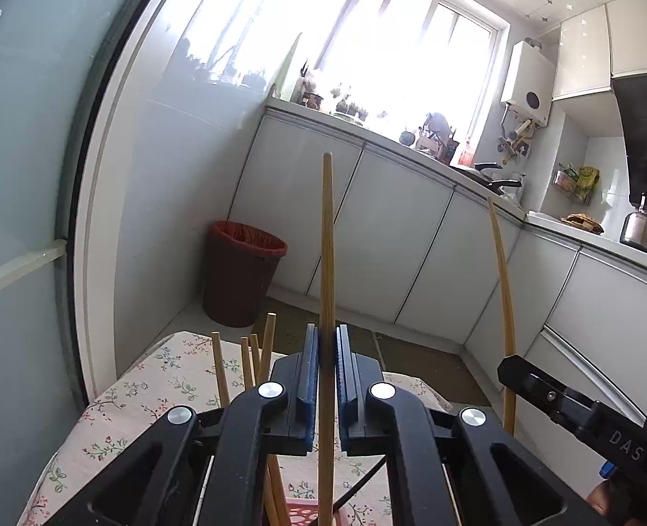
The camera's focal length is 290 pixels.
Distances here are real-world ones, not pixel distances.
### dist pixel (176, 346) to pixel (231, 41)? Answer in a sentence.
A string stretched from pixel (176, 346) to pixel (231, 41) would measure 24.5 inches.

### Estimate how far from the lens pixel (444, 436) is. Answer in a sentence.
The depth of pixel (444, 436) is 2.5 inches.

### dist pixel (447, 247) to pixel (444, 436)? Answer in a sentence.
The distance of pixel (447, 247) from pixel (444, 436) is about 46.2 inches.

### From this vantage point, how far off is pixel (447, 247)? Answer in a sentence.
The distance between the lens and pixel (447, 247) is 44.5 inches.

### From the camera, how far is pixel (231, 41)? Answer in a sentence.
Along the camera's viewing axis, pixel (231, 41) is 19.2 inches out.

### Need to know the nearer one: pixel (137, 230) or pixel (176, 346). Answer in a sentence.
Measured from the camera, the closer of pixel (137, 230) and pixel (176, 346) is pixel (176, 346).

